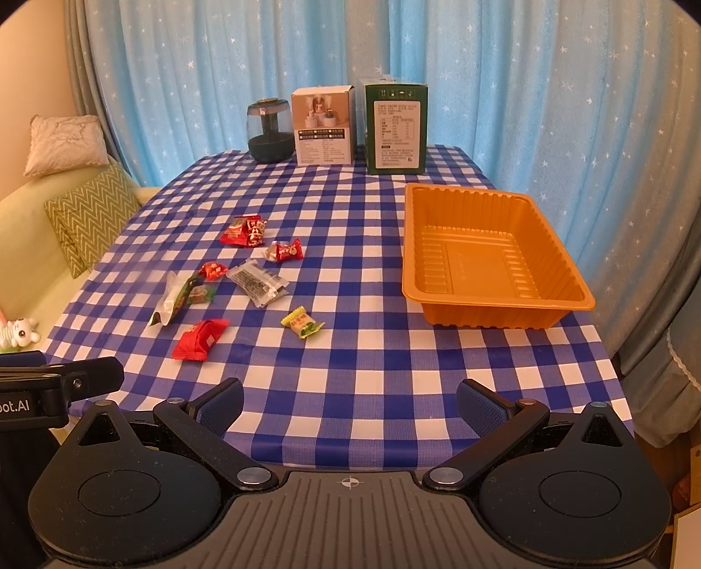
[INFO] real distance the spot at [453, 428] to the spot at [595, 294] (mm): 1210
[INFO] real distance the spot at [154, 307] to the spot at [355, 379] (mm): 297
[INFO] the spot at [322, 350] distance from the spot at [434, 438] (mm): 146
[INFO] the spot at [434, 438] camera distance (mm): 258
